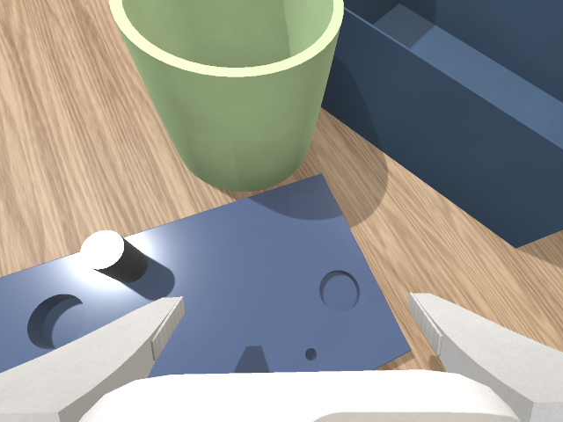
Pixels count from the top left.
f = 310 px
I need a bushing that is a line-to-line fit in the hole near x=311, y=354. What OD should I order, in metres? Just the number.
0.006
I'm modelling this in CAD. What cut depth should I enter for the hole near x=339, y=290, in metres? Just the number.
0.006
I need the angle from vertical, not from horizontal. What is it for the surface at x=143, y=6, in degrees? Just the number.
0
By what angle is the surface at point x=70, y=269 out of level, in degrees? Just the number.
0
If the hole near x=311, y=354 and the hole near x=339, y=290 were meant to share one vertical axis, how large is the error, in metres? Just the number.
0.035
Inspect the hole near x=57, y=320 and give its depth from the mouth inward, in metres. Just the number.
0.011
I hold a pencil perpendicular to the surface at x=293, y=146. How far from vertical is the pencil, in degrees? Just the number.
88
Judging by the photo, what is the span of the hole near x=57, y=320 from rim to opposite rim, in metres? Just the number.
0.025
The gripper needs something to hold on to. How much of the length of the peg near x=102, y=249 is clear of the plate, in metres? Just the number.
0.030
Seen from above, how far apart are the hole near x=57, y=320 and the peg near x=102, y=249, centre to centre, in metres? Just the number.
0.038
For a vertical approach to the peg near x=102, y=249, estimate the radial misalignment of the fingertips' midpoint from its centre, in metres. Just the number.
0.085
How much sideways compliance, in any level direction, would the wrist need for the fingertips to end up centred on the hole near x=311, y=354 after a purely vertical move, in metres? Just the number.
0.021
